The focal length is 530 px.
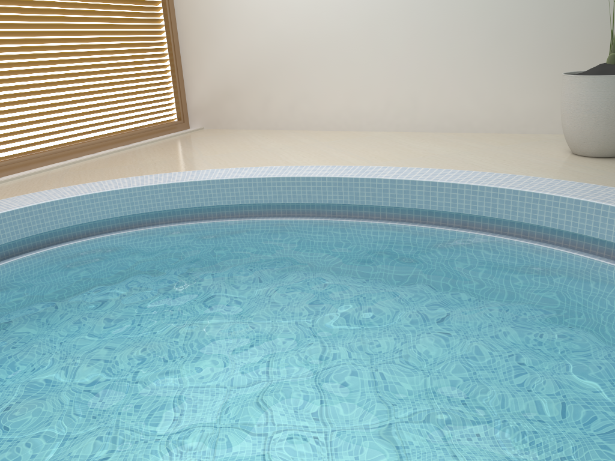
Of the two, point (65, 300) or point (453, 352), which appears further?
point (65, 300)

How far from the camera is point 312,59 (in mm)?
6152

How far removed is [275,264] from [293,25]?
3869 mm

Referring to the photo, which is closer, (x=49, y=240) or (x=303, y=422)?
(x=303, y=422)

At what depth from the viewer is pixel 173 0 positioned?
21.9ft

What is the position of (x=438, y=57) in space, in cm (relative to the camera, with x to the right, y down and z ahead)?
(136, -181, 556)

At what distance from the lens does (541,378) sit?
6.60ft

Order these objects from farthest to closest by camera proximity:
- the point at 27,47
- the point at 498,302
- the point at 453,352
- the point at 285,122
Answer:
the point at 285,122
the point at 27,47
the point at 498,302
the point at 453,352

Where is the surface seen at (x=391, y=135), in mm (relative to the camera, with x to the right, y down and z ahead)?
(908, -1025, 5770)

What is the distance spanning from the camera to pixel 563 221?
10.2 ft

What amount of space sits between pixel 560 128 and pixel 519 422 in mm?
4268

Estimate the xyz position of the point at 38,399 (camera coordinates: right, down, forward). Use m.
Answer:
(-1.04, 0.65, 2.06)

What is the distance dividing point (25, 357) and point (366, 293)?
5.34 feet

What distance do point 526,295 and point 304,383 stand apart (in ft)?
4.20

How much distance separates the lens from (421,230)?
3627 millimetres

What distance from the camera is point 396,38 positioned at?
568cm

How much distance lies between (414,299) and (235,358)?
37.7 inches

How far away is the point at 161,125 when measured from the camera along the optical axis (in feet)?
22.0

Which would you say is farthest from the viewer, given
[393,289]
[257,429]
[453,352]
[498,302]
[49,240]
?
[49,240]

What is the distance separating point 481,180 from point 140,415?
2.54m

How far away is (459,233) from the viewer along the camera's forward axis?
353cm

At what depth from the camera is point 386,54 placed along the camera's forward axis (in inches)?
228
